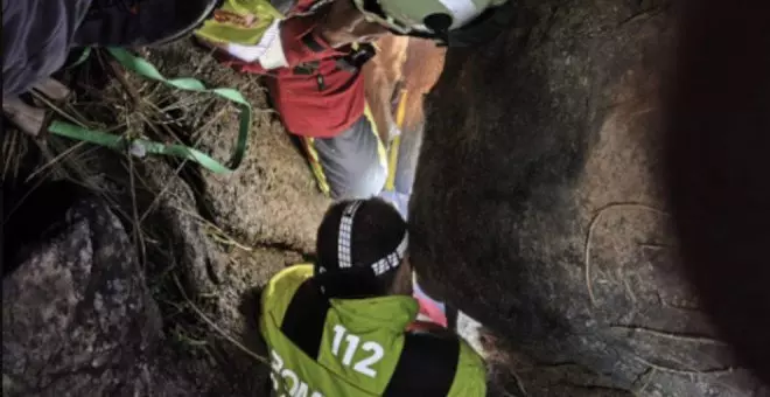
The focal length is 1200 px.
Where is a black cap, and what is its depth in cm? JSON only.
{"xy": [362, 244], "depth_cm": 322.5}
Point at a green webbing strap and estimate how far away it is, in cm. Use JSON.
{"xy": [159, 146], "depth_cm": 305.4}
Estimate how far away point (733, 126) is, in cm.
234.9
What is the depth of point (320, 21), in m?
3.375
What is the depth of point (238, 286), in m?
3.357
